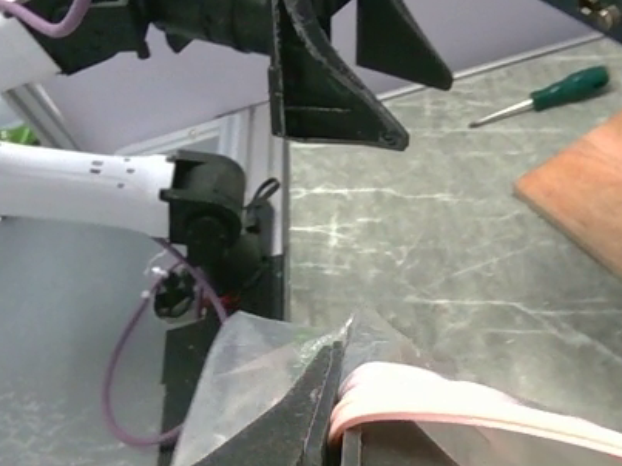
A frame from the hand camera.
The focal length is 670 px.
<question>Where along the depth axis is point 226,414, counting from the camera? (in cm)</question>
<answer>62.0 cm</answer>
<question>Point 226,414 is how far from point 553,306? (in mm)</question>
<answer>314 mm</answer>
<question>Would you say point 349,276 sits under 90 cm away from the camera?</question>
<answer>yes</answer>
